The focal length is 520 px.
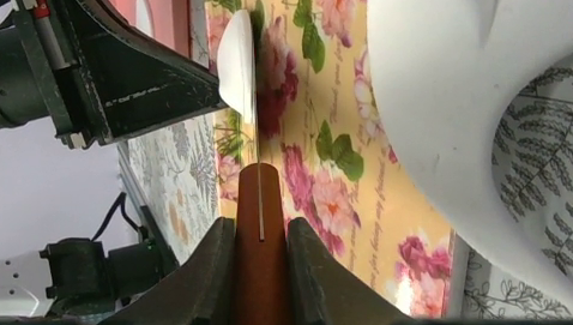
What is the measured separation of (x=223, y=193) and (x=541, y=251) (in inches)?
9.29

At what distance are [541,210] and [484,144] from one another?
0.028 metres

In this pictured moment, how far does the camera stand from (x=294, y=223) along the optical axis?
0.133m

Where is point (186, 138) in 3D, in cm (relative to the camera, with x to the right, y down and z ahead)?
(-9.2, -2.2, 47.2)

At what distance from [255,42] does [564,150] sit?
184 millimetres

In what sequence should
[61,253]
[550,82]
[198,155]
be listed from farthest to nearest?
[61,253]
[198,155]
[550,82]

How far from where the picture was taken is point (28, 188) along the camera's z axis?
85.7 cm

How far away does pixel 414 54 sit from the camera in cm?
13.8

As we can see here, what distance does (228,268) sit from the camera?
10.4 cm

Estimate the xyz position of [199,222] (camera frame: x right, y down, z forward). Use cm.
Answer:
(-8.2, 5.6, 48.4)

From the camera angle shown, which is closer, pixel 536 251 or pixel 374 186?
pixel 536 251

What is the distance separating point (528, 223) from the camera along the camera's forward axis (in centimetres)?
15.0

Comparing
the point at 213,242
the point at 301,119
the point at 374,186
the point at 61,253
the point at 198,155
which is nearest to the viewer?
the point at 213,242

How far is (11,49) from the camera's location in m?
0.275

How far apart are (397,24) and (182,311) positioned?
0.095 meters

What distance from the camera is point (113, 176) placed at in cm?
93.1

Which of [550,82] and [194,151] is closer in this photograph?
[550,82]

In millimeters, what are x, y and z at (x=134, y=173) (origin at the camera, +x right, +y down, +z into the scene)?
(-234, 16, 787)

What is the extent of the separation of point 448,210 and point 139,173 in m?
0.644

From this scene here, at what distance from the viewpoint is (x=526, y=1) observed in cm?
11.5

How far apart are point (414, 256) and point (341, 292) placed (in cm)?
11.1

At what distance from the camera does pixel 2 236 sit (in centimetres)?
86.9

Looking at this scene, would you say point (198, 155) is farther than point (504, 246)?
Yes
